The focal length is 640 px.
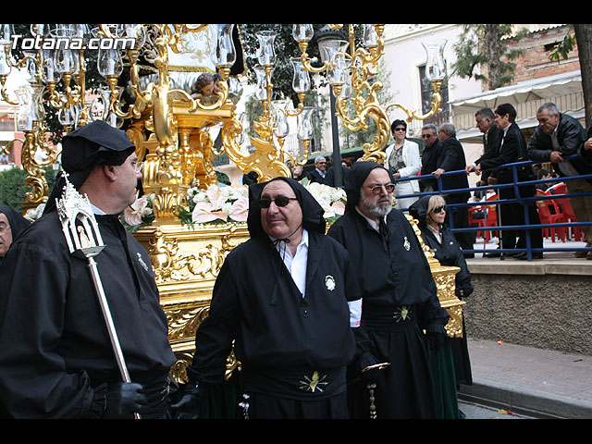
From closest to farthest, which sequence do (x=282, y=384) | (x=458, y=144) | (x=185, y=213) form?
(x=282, y=384) → (x=185, y=213) → (x=458, y=144)

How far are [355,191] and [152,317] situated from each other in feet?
7.44

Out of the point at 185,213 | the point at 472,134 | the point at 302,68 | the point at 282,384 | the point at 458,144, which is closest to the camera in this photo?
the point at 282,384

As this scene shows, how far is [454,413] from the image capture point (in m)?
5.24

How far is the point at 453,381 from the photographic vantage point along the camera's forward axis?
5.27 meters

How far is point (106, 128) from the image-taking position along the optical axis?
105 inches

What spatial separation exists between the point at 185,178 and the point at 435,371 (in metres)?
2.60

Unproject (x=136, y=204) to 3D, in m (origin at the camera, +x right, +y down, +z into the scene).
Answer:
(-1.17, -0.13, 4.69)

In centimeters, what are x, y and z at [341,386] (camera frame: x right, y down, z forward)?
(25, 88, 344)

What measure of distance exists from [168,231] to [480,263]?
16.7 ft

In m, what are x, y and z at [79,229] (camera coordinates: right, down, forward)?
(-0.83, 0.03, 2.46)

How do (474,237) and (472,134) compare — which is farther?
(472,134)

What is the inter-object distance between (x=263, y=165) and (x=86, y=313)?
3462 mm

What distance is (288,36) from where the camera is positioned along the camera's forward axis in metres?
14.5

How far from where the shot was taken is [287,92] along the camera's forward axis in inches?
631

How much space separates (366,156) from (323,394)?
2763 millimetres

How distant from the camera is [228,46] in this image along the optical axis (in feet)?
14.9

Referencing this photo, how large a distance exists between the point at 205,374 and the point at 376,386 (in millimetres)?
1459

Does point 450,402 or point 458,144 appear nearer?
point 450,402

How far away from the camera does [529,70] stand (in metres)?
25.3

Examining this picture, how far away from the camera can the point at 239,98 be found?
613cm

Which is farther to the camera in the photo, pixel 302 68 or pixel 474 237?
pixel 474 237

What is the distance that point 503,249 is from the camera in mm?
8406
